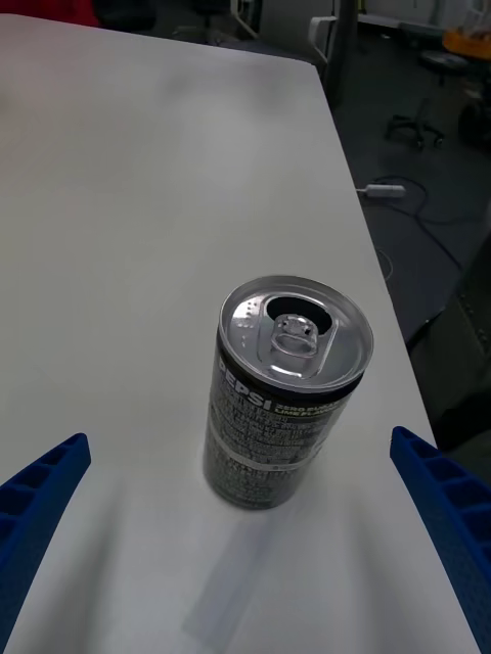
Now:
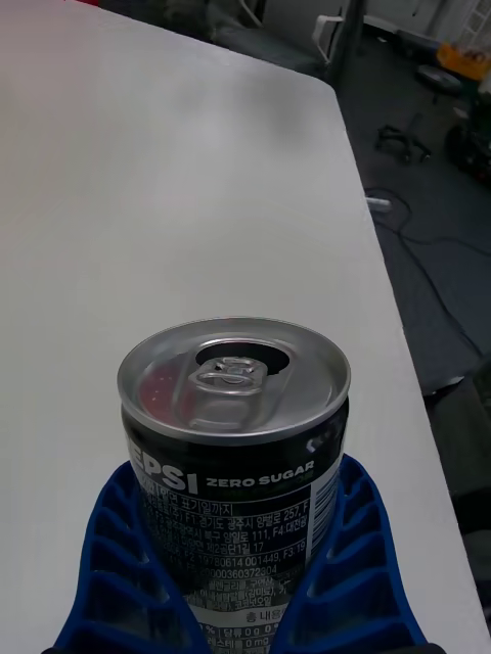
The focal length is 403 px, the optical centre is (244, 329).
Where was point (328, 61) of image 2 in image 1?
[327, 60]
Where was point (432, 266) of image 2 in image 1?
[453, 244]
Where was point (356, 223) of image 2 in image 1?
[327, 166]
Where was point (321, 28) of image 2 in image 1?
[315, 29]
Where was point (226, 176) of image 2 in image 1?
[204, 140]
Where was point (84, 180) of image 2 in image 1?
[76, 152]
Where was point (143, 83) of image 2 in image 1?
[131, 78]
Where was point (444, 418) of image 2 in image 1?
[433, 340]
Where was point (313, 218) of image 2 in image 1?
[285, 165]
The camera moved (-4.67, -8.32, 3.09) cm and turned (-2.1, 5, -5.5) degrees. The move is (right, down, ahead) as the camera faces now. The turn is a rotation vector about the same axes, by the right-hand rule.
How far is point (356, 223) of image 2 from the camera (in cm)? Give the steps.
Match in image 1: (327, 166)
Lens distortion: small
With the camera's turn undone = (327, 166) rotated by (2.1, -5, 5.5) degrees = (308, 158)
Disparity in y = 158 − 223 = -65 px
Pixels from centre = 158 − 329 = -171 px
Depth = (focal length × move down − pixels from centre × move ahead) / disparity = (403 × (-8.32) − (-171) × 3.09) / (-65) = (-3352.96 − (-528.39)) / (-65) = -2824.57 / (-65) = 43.5 cm
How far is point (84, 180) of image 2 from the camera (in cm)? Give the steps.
Match in image 1: (76, 152)
Lens distortion: small
With the camera's turn undone = (76, 152) rotated by (2.1, -5, 5.5) degrees = (49, 108)
Disparity in y = 108 − 180 = -72 px
Pixels from centre = 108 − 329 = -221 px
Depth = (focal length × move down − pixels from centre × move ahead) / disparity = (403 × (-8.32) − (-221) × 3.09) / (-72) = (-3352.96 − (-682.89)) / (-72) = -2670.07 / (-72) = 37.1 cm
